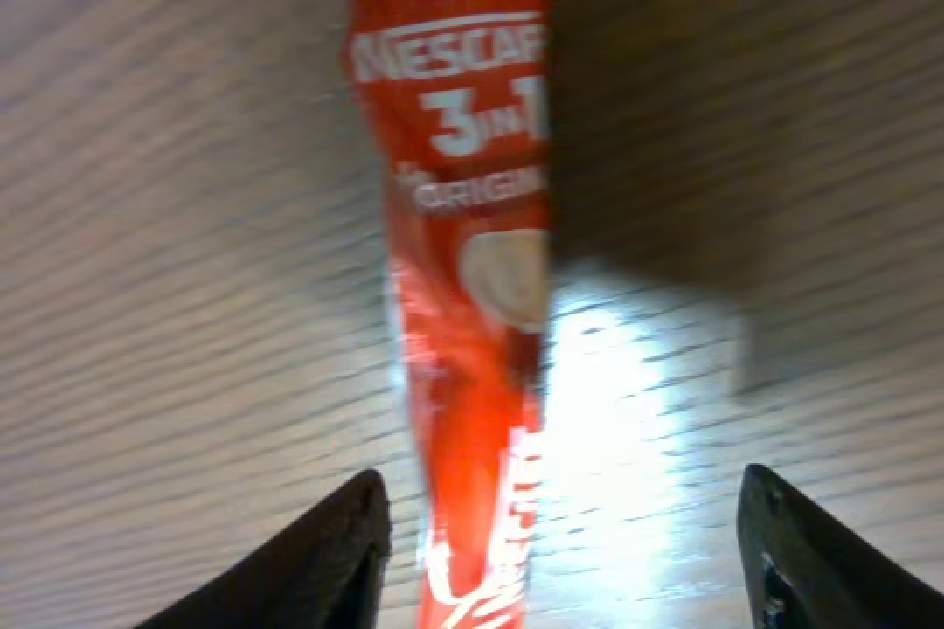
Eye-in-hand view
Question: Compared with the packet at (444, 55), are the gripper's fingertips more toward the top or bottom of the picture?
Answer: bottom

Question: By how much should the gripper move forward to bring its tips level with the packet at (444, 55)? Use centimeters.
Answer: around 1.7 cm

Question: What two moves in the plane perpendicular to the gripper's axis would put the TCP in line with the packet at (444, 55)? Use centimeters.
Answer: left: 1.6 cm, up: 7.1 cm

